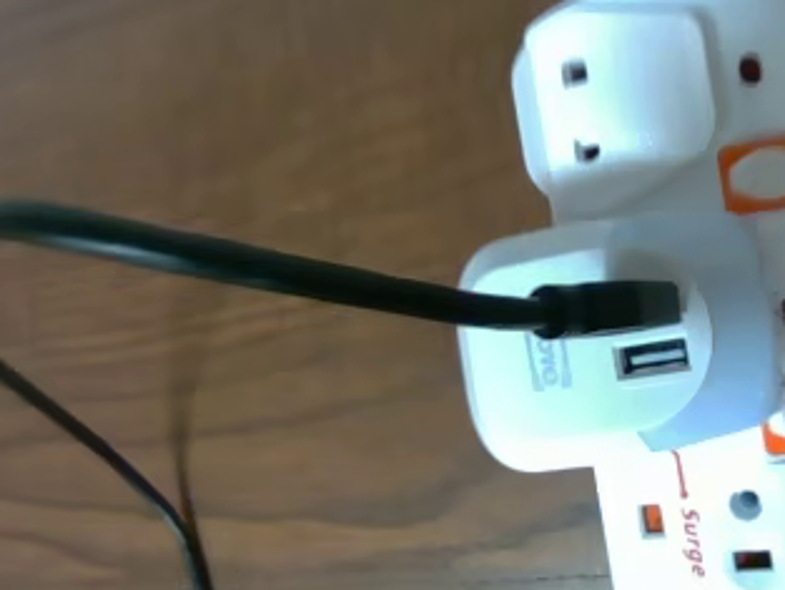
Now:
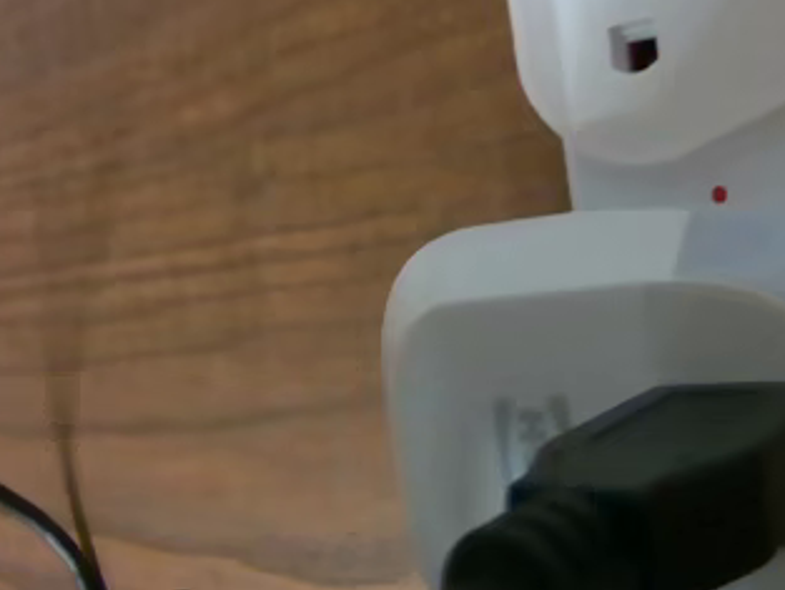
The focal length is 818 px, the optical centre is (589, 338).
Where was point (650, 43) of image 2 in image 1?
[595, 148]
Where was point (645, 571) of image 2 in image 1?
[589, 309]
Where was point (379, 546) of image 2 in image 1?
[425, 491]
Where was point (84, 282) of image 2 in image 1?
[206, 325]
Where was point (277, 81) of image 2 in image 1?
[359, 182]
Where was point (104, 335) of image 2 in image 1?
[219, 362]
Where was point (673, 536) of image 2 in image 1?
[606, 303]
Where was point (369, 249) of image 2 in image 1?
hidden
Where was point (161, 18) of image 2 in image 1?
[278, 145]
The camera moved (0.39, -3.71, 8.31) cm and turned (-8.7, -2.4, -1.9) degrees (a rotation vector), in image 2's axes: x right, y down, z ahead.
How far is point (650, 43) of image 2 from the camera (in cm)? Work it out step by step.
In image 1: (595, 148)
Lens distortion: small
Corrected for the turn = (595, 148) rotated by (8.7, 2.4, 1.9) degrees = (639, 12)
Shift in y = 12 - 43 = -31 px
Pixels from centre = 12 - 338 = -326 px
Depth = (focal length * move down - pixels from centre * move ahead) / shift = (818 * (-3.71) - (-326) * 8.31) / (-31) = (-3034.78 - (-2709.06)) / (-31) = -325.72 / (-31) = 10.5 cm
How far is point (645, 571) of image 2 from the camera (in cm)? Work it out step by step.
In image 1: (589, 309)
Lens distortion: small
Corrected for the turn = (589, 309) rotated by (8.7, 2.4, 1.9) degrees = (627, 183)
Shift in y = 183 - 571 = -388 px
Pixels from centre = 183 - 338 = -155 px
Depth = (focal length * move down - pixels from centre * move ahead) / shift = (818 * (-3.71) - (-155) * 8.31) / (-388) = (-3034.78 - (-1288.05)) / (-388) = -1746.73 / (-388) = 4.5 cm
